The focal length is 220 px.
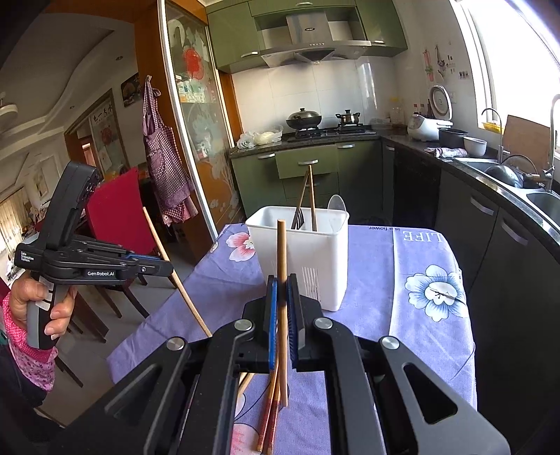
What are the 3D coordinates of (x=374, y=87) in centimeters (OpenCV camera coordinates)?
(99.2, -147.7, 169.3)

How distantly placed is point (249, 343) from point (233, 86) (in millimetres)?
2402

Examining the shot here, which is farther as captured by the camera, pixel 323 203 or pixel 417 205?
pixel 323 203

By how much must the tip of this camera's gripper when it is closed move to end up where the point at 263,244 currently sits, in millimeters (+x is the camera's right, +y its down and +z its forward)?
(-22, -17, 187)

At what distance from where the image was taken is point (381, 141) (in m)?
1.47

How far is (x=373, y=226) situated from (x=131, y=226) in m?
1.28

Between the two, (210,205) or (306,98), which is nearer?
(210,205)

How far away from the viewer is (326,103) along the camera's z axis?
1863 millimetres

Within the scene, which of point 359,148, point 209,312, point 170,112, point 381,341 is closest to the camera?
point 381,341

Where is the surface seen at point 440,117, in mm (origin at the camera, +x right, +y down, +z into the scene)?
(1152, -802, 1041)

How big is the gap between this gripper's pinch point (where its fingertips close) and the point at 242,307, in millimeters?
277

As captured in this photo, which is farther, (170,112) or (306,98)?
(306,98)

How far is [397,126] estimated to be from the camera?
69.29 inches

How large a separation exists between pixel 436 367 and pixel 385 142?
5.175 feet

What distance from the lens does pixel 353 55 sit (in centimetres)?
144.6

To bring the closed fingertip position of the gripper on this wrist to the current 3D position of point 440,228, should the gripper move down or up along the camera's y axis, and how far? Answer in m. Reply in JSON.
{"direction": "up", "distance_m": 0.051}

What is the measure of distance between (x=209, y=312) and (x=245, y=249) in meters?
0.21

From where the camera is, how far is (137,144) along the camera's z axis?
2.30m

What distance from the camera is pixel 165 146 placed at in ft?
3.71

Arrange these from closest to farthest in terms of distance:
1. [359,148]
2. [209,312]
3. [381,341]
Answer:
[381,341]
[209,312]
[359,148]

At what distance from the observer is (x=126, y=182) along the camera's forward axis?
0.99 metres

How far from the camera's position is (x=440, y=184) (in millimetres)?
757

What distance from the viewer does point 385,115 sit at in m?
1.82

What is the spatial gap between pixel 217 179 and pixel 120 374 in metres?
1.46

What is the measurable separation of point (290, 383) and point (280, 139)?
6.425ft

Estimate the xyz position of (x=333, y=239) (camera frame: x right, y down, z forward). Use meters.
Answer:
(0.065, 0.010, 0.252)

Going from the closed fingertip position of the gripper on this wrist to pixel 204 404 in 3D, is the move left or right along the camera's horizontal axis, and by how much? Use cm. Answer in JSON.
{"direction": "left", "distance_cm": 2.2}
